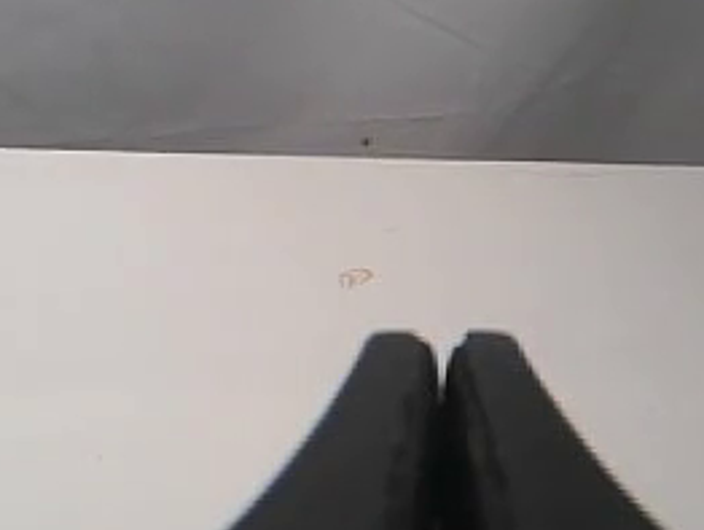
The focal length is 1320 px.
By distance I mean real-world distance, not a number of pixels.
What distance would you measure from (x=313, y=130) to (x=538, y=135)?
0.577ft

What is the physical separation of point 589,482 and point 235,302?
1.622 feet

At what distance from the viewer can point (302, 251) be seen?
24.60 inches

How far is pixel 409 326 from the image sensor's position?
57.0 cm

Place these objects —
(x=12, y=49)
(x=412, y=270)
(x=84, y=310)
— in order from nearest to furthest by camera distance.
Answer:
(x=84, y=310)
(x=412, y=270)
(x=12, y=49)

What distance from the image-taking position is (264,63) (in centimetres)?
98.3

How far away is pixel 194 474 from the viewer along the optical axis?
18.80 inches

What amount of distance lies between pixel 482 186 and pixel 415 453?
1.997 feet

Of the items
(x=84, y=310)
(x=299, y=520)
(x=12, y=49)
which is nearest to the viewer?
(x=299, y=520)

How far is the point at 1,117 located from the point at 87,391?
0.522m

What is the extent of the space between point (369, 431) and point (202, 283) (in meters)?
0.500

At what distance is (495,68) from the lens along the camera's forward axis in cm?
99.3

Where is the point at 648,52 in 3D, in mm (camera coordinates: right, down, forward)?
(227, -162, 993)

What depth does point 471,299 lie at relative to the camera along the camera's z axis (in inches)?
23.35

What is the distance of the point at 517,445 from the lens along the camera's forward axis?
3.74 inches

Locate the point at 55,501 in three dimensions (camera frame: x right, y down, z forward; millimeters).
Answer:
(-99, 78, 463)

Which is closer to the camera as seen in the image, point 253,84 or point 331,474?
point 331,474

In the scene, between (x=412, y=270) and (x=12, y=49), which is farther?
(x=12, y=49)

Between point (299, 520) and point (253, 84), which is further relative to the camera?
point (253, 84)

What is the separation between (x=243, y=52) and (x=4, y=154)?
12.30 inches

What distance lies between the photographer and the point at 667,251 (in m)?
0.644

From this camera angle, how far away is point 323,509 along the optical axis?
0.087 metres

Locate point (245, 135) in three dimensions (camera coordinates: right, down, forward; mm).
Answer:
(-81, -98, 1010)
